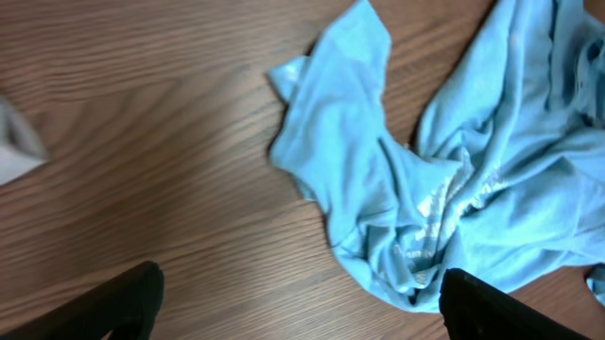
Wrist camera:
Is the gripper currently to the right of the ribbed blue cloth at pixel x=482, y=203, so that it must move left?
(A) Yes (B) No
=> (B)
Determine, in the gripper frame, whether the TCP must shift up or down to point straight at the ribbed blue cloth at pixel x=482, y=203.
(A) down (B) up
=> (A)
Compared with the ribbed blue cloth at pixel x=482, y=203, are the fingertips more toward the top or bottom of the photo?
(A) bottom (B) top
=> (A)
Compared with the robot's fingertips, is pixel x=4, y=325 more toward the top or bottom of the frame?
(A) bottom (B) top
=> (A)
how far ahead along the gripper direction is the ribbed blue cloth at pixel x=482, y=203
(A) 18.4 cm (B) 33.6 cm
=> (A)
